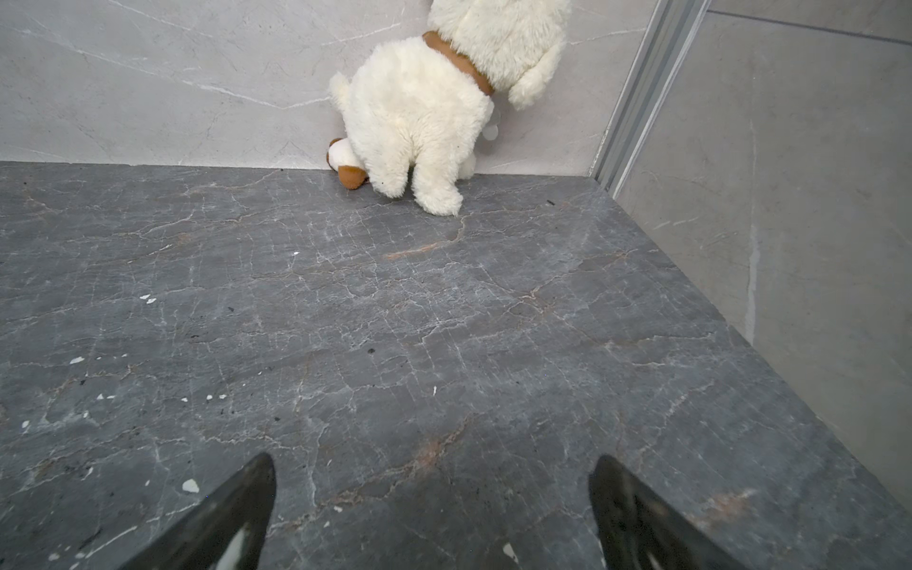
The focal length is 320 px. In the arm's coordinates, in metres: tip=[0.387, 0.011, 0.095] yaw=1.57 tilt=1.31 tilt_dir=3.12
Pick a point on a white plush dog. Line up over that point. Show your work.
White plush dog: at (416, 105)
Going straight down, the gripper lands at: (425, 545)
Offset right in the image ≈ -0.027 m
Offset up in the image ≈ 0.281 m
Image right, in the arm's axes = (cos(yaw), sin(yaw)) = (cos(1.57), sin(1.57)) = (0.001, 1.000)
Image up, in the arm's axes = (-sin(yaw), cos(yaw)) = (-1.000, 0.001)
Move = offset right × image right + offset up × image up = -0.027 × (0.001, 1.000) + 0.281 × (-1.000, 0.001) = (-0.281, -0.027) m
New position = tip + move = (0.387, 0.011) + (-0.281, -0.027) = (0.106, -0.016) m
Distance to move = √((-0.281)² + (-0.027)²) = 0.282 m
Lined up before the move (within 0.02 m)? 0.282 ≥ 0.02, so no
